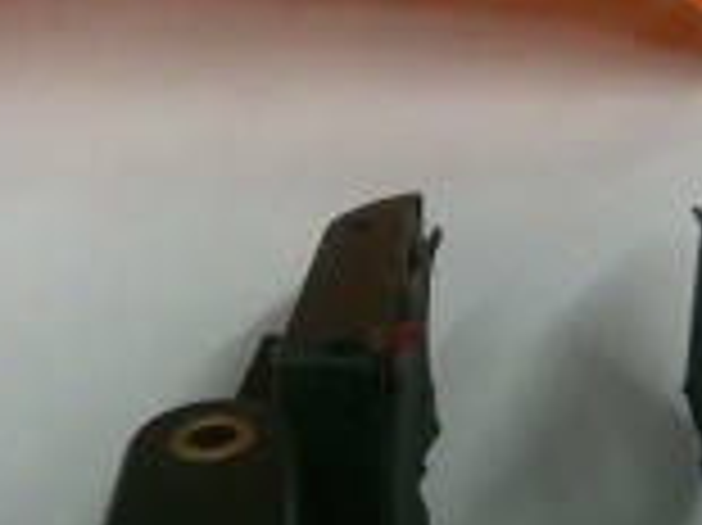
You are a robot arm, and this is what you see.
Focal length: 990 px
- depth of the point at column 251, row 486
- Close to 2.6 in.
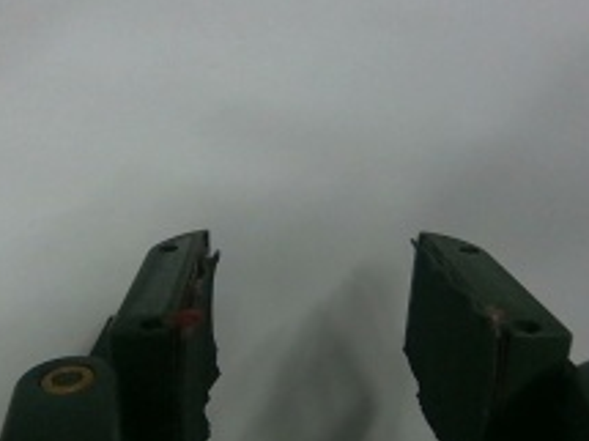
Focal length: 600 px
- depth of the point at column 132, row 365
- Close to 2.8 in.
